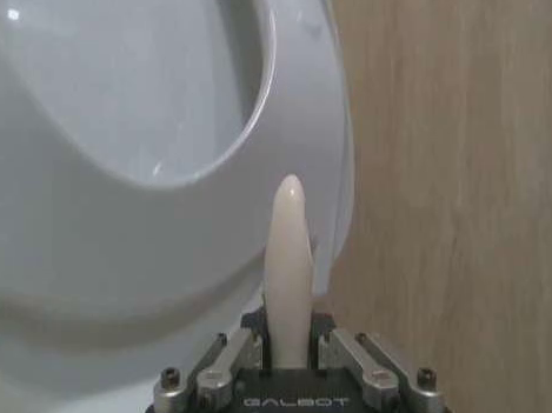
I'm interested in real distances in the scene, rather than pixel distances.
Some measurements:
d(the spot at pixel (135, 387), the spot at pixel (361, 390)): 18.8 centimeters
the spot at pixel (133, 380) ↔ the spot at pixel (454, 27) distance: 59.6 centimeters
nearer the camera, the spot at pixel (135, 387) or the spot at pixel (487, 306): the spot at pixel (135, 387)
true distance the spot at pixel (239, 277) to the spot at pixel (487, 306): 42.1 centimeters
